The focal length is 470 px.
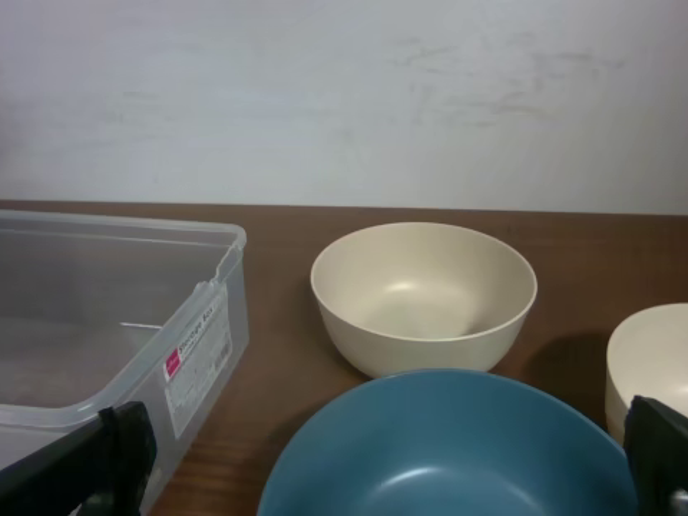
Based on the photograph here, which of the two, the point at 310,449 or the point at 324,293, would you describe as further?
the point at 324,293

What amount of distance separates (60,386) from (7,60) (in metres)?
0.471

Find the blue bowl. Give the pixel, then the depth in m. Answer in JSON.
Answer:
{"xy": [467, 422], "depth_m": 0.257}

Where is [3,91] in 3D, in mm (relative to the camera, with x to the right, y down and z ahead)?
(-436, -215, 625)

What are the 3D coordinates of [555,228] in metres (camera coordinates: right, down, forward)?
(0.264, -0.037, 0.561)

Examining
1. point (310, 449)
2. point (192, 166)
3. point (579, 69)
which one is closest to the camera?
point (310, 449)

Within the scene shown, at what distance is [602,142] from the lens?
1.829 ft

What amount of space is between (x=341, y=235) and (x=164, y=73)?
298 millimetres

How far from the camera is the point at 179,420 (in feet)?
0.913

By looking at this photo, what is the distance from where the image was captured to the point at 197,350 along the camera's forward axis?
0.287 meters

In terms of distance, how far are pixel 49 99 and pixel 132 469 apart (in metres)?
0.675

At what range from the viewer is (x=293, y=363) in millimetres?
369

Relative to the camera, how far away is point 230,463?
0.953 feet

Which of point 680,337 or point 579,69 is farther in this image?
point 579,69

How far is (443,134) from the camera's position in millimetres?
579

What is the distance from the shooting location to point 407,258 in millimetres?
431

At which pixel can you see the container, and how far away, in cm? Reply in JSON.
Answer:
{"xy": [66, 287], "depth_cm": 40.5}

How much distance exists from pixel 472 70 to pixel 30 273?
1.618 ft

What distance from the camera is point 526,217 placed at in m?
0.594
